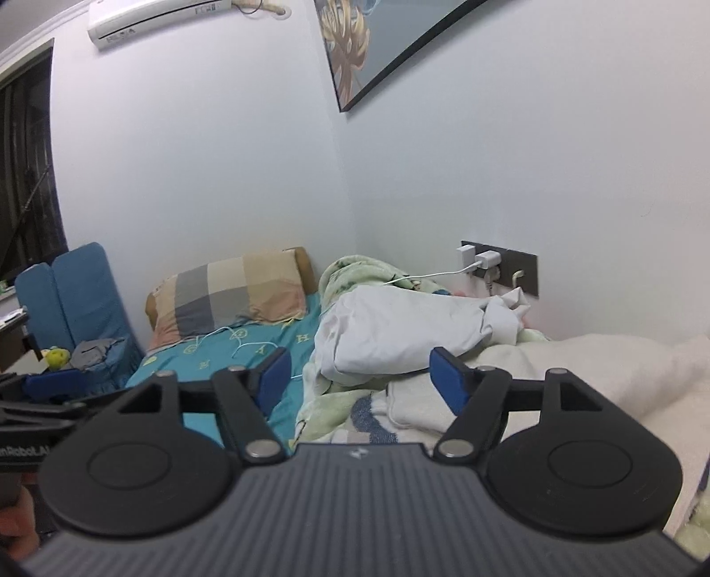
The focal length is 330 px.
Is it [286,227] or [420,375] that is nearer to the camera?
[420,375]

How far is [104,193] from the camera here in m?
1.29

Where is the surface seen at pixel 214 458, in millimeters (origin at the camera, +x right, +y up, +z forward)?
(-27, -34, 49)

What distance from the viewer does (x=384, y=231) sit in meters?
1.31

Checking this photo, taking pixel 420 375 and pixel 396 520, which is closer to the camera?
pixel 396 520

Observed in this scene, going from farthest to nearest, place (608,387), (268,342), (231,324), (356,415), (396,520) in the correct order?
(231,324)
(268,342)
(356,415)
(608,387)
(396,520)

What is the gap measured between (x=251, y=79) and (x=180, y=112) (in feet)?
1.33

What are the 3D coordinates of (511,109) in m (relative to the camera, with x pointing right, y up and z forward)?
(0.284, 0.311, 0.515)

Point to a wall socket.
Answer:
(497, 266)

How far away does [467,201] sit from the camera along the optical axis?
74.3 centimetres

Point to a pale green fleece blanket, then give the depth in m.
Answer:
(355, 275), 0.799 m

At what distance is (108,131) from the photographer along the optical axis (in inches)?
48.41

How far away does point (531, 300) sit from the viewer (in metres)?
0.62

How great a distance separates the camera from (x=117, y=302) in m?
1.39

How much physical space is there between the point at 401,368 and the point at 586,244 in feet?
1.21

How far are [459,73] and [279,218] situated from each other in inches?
46.29

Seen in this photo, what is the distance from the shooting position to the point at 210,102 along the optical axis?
1380mm

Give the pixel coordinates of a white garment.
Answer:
(400, 337)

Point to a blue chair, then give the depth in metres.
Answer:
(80,306), 1.254 metres

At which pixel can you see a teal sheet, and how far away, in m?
(222, 355), 1.005 m

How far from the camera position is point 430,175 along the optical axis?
0.87 meters

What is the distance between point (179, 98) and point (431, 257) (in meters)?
1.46

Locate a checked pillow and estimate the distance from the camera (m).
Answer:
(231,298), 1.305 m
